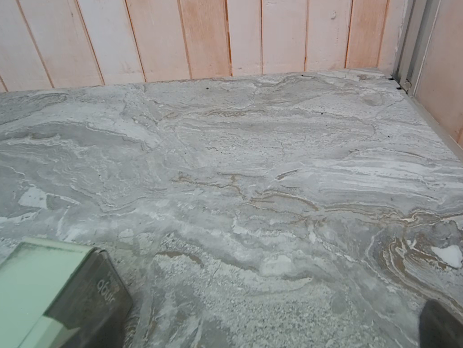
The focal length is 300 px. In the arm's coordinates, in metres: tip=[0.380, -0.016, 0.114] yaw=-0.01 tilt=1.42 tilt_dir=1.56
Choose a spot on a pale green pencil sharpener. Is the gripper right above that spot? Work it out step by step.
Pale green pencil sharpener: pixel (9, 330)
Where the gripper would land: below the picture
Offset right in the picture ≈ -0.119 m
Offset up in the picture ≈ 0.021 m
Picture right, in the arm's axes = (cos(yaw), sin(yaw)) = (cos(-0.01), sin(-0.01)) = (1.000, -0.010)
Picture up, in the arm's axes = (-sin(yaw), cos(yaw)) = (0.010, 1.000)
Move = offset right · picture right + offset up · picture up = -0.119 · (1.000, -0.010) + 0.021 · (0.010, 1.000) = (-0.119, 0.022) m
Target = tip + move = (0.380, -0.016) + (-0.119, 0.022) = (0.261, 0.006) m
Length of the move = √((-0.119)² + 0.022²) = 0.121 m
Lined up (within 0.02 m)? 0.121 ≥ 0.02, so no
